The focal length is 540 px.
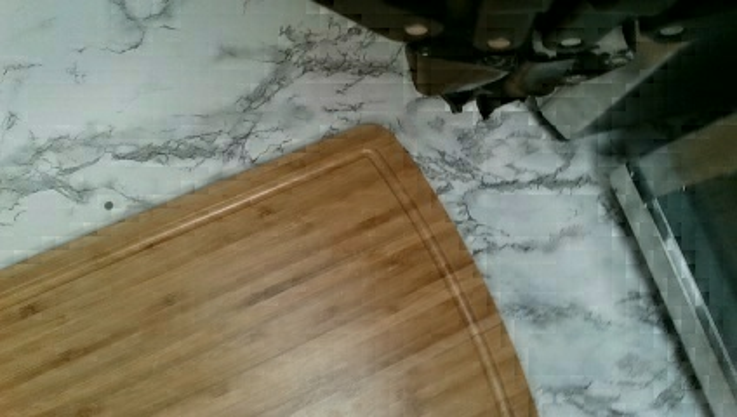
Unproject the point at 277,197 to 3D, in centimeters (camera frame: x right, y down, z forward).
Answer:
(-6.9, -0.4, 36.9)

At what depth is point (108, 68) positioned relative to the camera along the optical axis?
15.59 inches

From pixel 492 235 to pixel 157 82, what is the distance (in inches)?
10.70

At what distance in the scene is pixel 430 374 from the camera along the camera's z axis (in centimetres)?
35.6

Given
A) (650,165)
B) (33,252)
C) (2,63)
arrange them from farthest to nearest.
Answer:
(2,63) > (33,252) > (650,165)

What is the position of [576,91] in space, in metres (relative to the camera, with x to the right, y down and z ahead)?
(0.126, -0.071, 0.341)

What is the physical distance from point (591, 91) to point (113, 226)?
318mm

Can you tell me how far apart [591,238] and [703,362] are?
10.6 cm

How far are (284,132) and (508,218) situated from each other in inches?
7.01

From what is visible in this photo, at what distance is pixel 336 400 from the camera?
0.35 m

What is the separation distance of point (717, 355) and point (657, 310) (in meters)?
0.05

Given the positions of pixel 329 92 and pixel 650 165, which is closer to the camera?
pixel 650 165

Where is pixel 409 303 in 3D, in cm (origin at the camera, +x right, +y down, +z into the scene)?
(2.2, 6.8, 36.3)

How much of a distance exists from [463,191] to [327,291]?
0.411 feet

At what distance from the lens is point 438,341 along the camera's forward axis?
360mm

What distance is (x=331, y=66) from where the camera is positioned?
41.1cm

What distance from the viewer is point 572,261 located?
39.6 centimetres

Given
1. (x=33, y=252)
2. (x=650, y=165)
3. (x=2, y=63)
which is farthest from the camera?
(x=2, y=63)

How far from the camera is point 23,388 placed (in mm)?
333

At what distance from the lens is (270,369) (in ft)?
1.14

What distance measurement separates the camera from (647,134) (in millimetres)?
422

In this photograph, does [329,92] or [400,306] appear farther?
[329,92]
